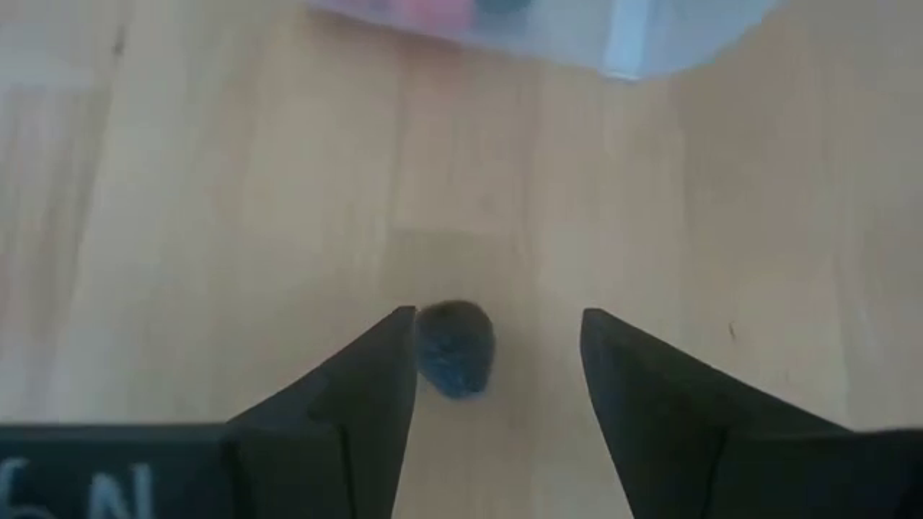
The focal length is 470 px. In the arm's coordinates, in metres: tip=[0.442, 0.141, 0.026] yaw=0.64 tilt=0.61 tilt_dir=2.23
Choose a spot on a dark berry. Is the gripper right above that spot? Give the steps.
Dark berry: at (455, 346)
Going straight down, the gripper lands at: (499, 349)
Error right in the picture: about -0.014 m
Error up in the picture: about 0.000 m
Picture right, in the arm's axes = (cos(yaw), sin(yaw)) = (cos(0.64), sin(0.64)) = (0.802, 0.597)
Picture up, in the arm's axes = (-sin(yaw), cos(yaw)) = (-0.597, 0.802)
Move = error right * picture right + error up * picture up = -0.014 * (0.802, 0.597) + 0.000 * (-0.597, 0.802) = (-0.011, -0.008) m
New position = tip + move = (0.442, 0.141) + (-0.011, -0.008) = (0.431, 0.133) m
Length of the move = sqrt((-0.011)^2 + (-0.008)^2) = 0.014 m
Lined up (within 0.02 m)? 0.014 < 0.02, so yes
